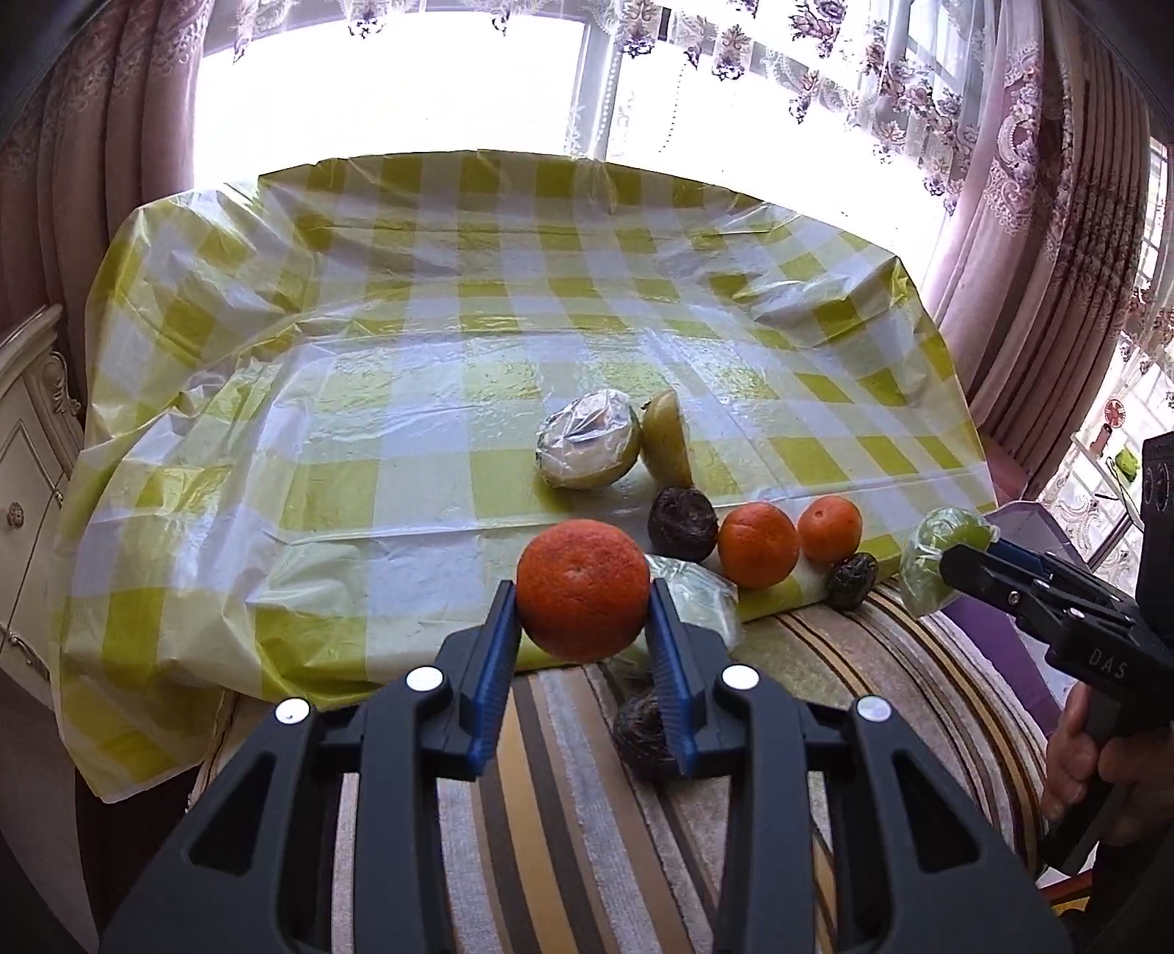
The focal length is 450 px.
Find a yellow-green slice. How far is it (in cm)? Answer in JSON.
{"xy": [666, 441], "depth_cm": 24.1}
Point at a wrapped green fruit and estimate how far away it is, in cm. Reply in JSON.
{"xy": [936, 540], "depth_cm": 15.8}
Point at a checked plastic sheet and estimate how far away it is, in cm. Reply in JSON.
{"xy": [367, 412], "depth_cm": 29.4}
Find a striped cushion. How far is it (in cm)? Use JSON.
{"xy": [558, 845], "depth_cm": 11.1}
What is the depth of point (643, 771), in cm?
13.2
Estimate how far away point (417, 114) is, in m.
0.459
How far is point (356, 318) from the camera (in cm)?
39.6
